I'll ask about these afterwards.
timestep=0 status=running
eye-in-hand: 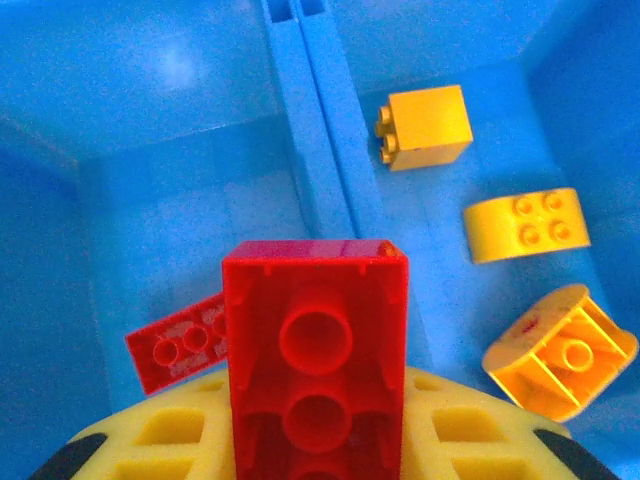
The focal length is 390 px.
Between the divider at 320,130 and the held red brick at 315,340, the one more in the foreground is the held red brick.
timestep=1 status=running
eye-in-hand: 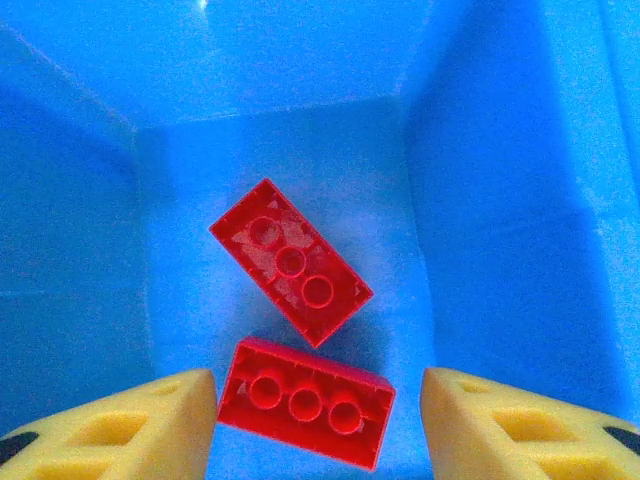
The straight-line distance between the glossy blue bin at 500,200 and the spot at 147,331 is 149 mm.
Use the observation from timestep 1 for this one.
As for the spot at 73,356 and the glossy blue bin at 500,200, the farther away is the spot at 73,356.
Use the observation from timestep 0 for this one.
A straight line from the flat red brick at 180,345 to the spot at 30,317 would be 65 mm long.
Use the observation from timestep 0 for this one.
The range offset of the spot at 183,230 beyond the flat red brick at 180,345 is 35 mm.
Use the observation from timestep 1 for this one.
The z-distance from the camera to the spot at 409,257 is 176 mm.
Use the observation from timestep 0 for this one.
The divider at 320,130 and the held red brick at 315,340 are 76 mm apart.
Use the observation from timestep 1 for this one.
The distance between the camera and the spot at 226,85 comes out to 153 mm.
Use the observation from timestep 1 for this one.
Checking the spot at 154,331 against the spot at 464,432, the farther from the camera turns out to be the spot at 154,331.
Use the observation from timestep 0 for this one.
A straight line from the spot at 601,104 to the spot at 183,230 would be 228 mm long.
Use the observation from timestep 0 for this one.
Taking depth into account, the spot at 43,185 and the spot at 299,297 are 198 mm apart.
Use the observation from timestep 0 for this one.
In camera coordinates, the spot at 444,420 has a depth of 66 mm.
